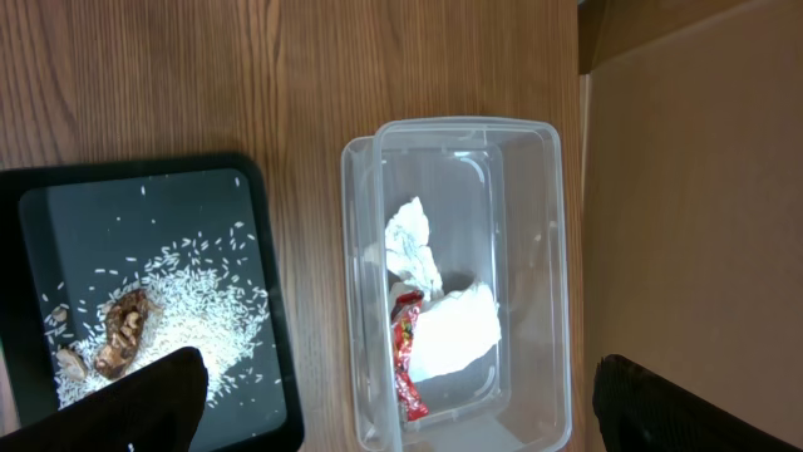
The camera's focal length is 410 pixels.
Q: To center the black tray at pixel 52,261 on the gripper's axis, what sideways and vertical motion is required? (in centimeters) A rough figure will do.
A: Left: 27 centimeters / down: 9 centimeters
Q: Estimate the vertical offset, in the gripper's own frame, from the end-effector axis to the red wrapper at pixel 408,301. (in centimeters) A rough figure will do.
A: Down: 16 centimeters
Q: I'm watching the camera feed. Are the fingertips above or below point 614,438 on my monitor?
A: Above
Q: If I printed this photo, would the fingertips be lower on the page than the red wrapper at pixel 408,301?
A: Yes
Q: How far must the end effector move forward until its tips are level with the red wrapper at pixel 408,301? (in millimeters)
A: 240 millimeters
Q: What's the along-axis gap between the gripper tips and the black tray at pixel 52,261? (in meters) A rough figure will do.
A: 0.20 meters
